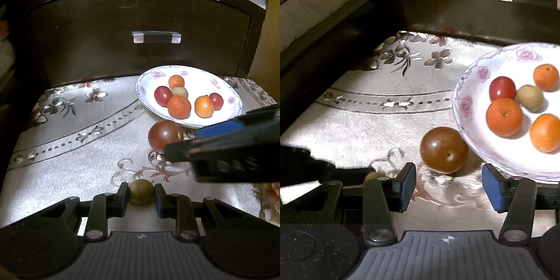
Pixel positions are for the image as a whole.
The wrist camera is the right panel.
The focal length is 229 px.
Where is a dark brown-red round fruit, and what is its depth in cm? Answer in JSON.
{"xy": [444, 150], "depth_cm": 18.0}
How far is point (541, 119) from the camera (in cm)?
18.5
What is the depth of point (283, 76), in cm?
25.8
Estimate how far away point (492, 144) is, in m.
0.205
